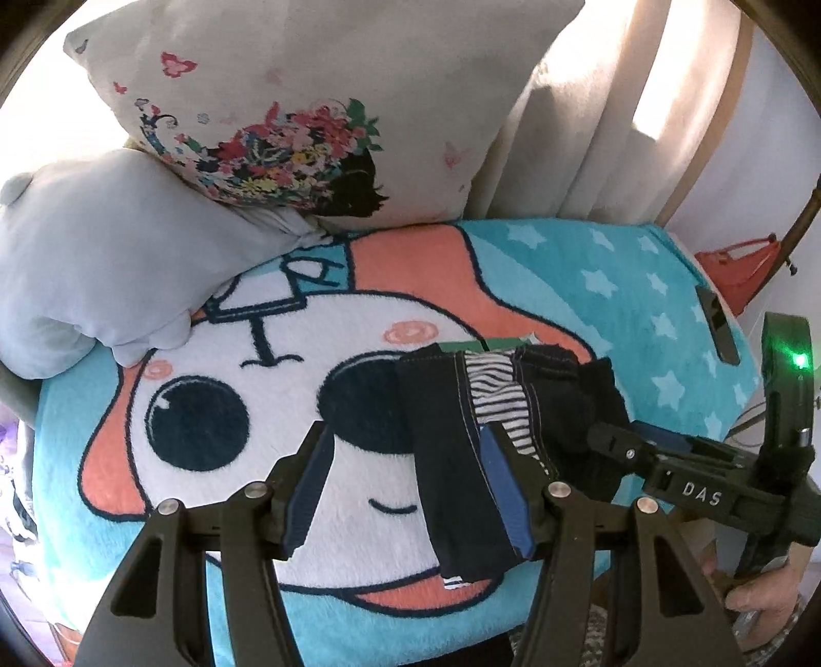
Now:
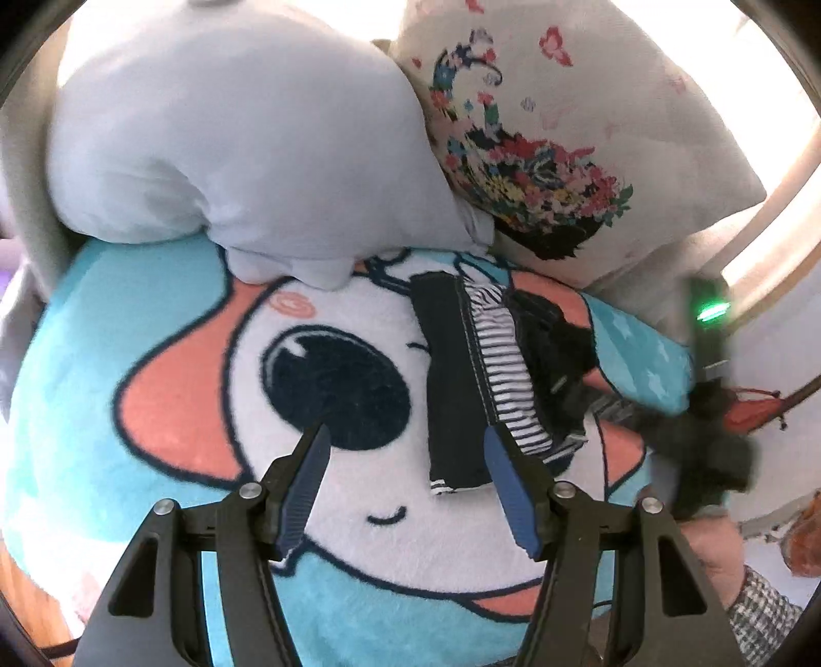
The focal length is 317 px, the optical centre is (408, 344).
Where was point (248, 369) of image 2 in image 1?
[139, 430]
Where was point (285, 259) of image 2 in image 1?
[145, 338]
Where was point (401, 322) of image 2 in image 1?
[234, 347]
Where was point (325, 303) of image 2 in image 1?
[177, 359]
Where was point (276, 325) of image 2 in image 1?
[150, 390]
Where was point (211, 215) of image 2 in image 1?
[87, 333]
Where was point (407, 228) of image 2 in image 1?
[211, 266]
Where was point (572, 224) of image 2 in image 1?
[341, 173]
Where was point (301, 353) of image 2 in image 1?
[167, 405]
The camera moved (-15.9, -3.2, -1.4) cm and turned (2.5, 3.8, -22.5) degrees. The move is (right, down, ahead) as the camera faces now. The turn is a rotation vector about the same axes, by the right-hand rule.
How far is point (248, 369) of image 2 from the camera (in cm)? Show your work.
In image 1: (139, 430)
Lens distortion: too large to triangulate
Estimated depth ~ 19.5 cm
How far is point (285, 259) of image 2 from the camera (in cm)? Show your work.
In image 1: (145, 338)
Lens distortion: too large to triangulate
Estimated depth ~ 22.9 cm
